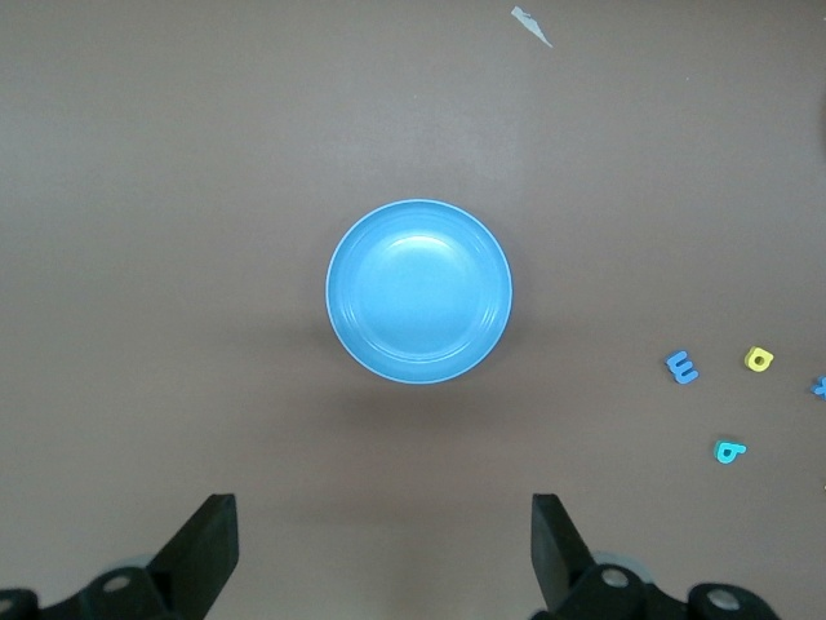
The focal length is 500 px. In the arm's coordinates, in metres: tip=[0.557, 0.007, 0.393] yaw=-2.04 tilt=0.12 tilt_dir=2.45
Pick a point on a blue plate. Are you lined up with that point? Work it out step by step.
Blue plate: pixel (418, 292)
Spot straight below the gripper: (416, 298)
Error right in the image ≈ 0.002 m
Error up in the image ≈ 0.007 m
Image right, in the arm's axes = (cos(yaw), sin(yaw)) = (cos(-2.04), sin(-2.04)) = (-0.452, -0.892)
Image up, in the arm's axes = (-sin(yaw), cos(yaw)) = (0.892, -0.452)
Move = error right · image right + error up · image up = 0.002 · (-0.452, -0.892) + 0.007 · (0.892, -0.452) = (0.005, -0.005) m
New position = tip + move = (0.557, 0.007) + (0.005, -0.005) = (0.562, 0.002) m
Distance to move = √(0.005² + (-0.005)²) = 0.007 m
Lined up (within 0.02 m)? 0.007 < 0.02, so yes
